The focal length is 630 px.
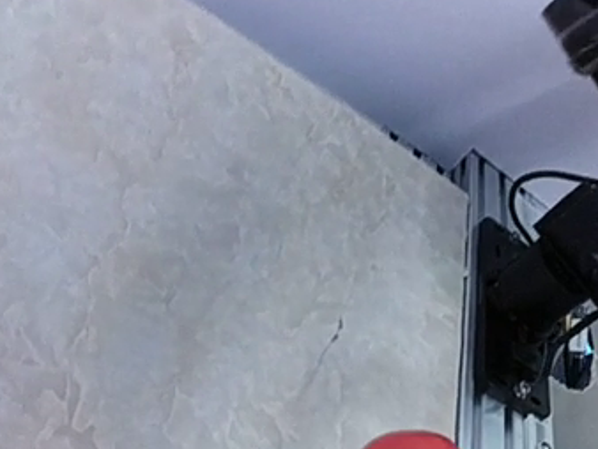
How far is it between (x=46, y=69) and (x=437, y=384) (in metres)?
0.33

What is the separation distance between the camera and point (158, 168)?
38.3 centimetres

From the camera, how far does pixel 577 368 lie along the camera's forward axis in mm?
485

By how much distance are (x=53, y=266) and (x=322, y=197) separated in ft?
0.70

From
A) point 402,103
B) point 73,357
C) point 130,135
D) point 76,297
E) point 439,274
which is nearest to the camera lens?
point 73,357

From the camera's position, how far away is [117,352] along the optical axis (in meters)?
0.29

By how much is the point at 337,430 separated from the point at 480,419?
0.392 ft

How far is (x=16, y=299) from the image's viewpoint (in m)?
0.28

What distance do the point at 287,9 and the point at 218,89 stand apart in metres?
0.18

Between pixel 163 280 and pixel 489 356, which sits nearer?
pixel 163 280

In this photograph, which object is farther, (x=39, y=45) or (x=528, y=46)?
(x=528, y=46)

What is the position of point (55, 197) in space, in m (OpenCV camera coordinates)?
(-0.134, -0.017, 0.327)

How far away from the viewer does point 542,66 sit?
0.57m

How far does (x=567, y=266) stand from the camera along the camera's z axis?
42.8 cm

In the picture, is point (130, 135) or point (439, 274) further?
point (439, 274)

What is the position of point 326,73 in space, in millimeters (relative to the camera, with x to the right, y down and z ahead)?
(25, -155, 630)

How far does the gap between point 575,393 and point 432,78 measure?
33.4cm

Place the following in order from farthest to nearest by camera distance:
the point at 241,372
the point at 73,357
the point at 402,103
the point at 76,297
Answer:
the point at 402,103 → the point at 241,372 → the point at 76,297 → the point at 73,357

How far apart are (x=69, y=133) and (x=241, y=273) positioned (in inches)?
5.31

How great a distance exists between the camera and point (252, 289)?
0.36 meters

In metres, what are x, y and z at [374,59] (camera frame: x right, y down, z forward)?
(0.071, -0.166, 0.608)

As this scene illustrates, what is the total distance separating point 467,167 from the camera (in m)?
0.63

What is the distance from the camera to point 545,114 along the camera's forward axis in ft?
1.98
